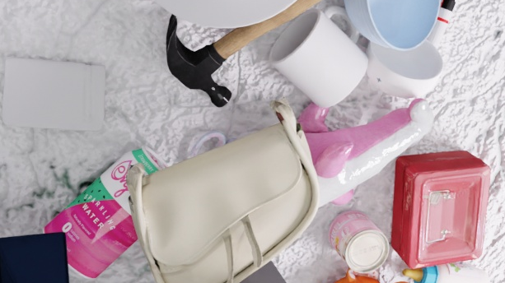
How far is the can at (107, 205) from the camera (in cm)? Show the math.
Endpoints: (67, 255), (163, 164)
Real size: about 16.3 cm
Size in pixels = sqrt((163 - 67)^2 + (255 - 164)^2) = 132 px
Focal length: about 760 px
Distance = focal length * real size / size in pixels = 760 * 16.3 / 132 = 93.8 cm
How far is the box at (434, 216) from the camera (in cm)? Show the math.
Endpoints: (441, 151), (441, 264)
Real size: about 16.3 cm
Size in pixels = 264 - 151 = 113 px
Distance = focal length * real size / size in pixels = 760 * 16.3 / 113 = 109.6 cm
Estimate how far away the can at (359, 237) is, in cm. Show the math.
Endpoints: (338, 214), (380, 266)
Real size: about 9.5 cm
Size in pixels = sqrt((380 - 338)^2 + (266 - 214)^2) = 67 px
Distance = focal length * real size / size in pixels = 760 * 9.5 / 67 = 107.8 cm
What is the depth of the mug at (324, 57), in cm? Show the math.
Endpoints: (290, 23), (358, 84)
Real size: about 11.7 cm
Size in pixels = sqrt((358 - 290)^2 + (84 - 23)^2) = 91 px
Distance = focal length * real size / size in pixels = 760 * 11.7 / 91 = 97.7 cm
